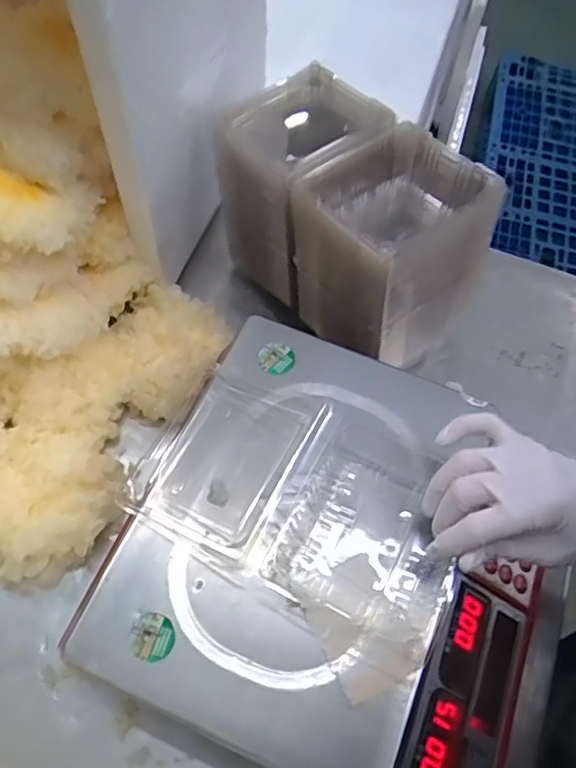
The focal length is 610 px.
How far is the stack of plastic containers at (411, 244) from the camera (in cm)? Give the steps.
Endpoints: (400, 122), (400, 368)
Real size: about 21.5 cm
Apparent size = 368 - 122 = 246 px
Depth = focal length * real size / apparent size = 610 * 21.5 / 246 = 53.3 cm
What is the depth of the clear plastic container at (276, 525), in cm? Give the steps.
Endpoints: (166, 431), (430, 642)
Real size: about 24.2 cm
Apparent size = sqrt((430 - 166)^2 + (642 - 431)^2) = 338 px
Depth = focal length * real size / apparent size = 610 * 24.2 / 338 = 43.7 cm
